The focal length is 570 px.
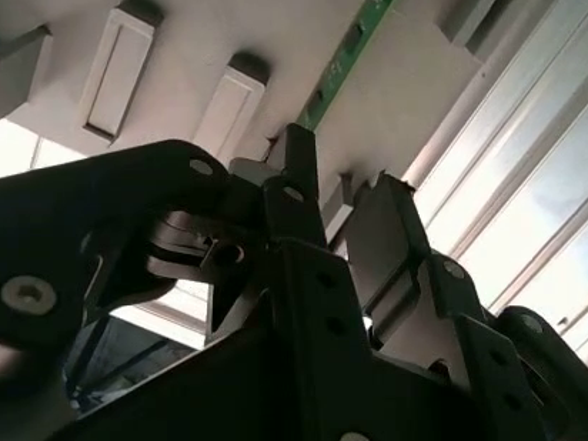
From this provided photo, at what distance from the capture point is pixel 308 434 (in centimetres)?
6.5

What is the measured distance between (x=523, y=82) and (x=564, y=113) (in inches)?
0.95

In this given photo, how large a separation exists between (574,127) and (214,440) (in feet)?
0.75

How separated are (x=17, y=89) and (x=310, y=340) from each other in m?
0.20

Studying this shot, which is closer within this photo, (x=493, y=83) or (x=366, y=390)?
(x=366, y=390)

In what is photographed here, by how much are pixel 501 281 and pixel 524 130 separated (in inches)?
3.32

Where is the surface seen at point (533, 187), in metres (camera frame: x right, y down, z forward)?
(0.110, -0.015, 0.259)

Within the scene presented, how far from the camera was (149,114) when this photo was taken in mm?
243

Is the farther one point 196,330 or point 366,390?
point 196,330

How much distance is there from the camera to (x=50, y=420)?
0.226 feet

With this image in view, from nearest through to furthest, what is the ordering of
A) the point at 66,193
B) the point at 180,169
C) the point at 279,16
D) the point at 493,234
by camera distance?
the point at 66,193 → the point at 180,169 → the point at 279,16 → the point at 493,234

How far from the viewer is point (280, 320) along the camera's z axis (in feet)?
0.28

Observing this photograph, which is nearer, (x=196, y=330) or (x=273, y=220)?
(x=273, y=220)

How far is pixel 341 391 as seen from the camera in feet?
0.24

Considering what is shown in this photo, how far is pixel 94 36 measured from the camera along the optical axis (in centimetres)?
22.7

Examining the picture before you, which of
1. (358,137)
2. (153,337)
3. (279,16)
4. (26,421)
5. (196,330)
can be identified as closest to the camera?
(26,421)

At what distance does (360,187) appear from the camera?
0.838 ft

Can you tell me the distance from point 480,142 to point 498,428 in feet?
0.62

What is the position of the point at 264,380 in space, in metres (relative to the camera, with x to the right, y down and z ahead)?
(-0.004, 0.022, 0.078)

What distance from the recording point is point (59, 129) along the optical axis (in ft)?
0.82

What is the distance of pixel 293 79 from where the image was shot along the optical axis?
23.1cm

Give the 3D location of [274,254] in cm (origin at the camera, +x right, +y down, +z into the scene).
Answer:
(-0.3, 0.6, 9.7)

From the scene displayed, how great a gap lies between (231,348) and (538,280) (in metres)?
0.25
